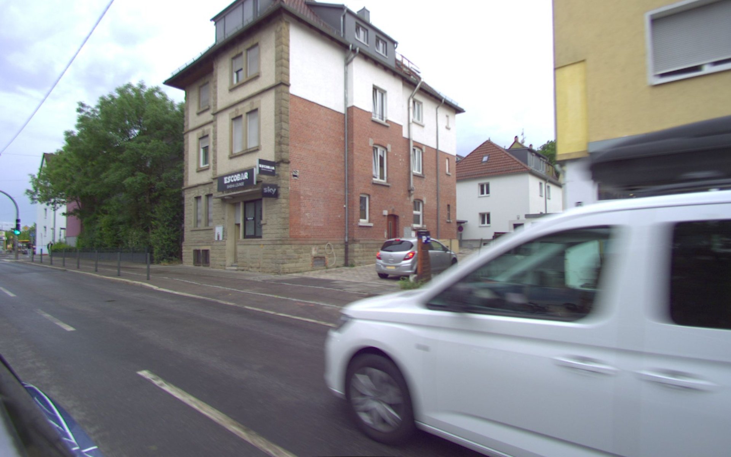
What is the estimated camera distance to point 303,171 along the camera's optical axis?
1654 cm

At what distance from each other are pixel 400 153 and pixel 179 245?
1571cm

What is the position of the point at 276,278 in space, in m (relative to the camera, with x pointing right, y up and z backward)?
(-3.10, -1.88, -14.20)

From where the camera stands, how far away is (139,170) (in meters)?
24.3

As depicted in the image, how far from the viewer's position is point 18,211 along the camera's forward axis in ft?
111

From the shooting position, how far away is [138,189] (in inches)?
891

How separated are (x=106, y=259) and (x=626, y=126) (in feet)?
112

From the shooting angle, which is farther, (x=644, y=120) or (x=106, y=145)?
(x=106, y=145)

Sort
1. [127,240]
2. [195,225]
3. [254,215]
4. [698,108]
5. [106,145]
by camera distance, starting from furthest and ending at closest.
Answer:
[127,240], [106,145], [195,225], [254,215], [698,108]

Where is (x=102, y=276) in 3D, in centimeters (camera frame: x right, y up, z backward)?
(-1053, -195, -1553)

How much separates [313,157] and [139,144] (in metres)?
13.7

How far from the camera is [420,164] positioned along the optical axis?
79.4 feet

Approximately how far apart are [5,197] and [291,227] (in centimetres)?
3307

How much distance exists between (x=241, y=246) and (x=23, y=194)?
101 ft

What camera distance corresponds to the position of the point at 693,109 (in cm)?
722

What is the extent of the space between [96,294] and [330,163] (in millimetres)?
10525

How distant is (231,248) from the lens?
18526 mm

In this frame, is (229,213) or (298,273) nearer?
(298,273)

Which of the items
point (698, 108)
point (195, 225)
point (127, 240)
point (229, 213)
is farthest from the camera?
point (127, 240)

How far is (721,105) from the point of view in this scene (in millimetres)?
6961

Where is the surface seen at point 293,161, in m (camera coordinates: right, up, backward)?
(-2.82, 2.73, -16.19)

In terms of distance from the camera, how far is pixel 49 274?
1759cm
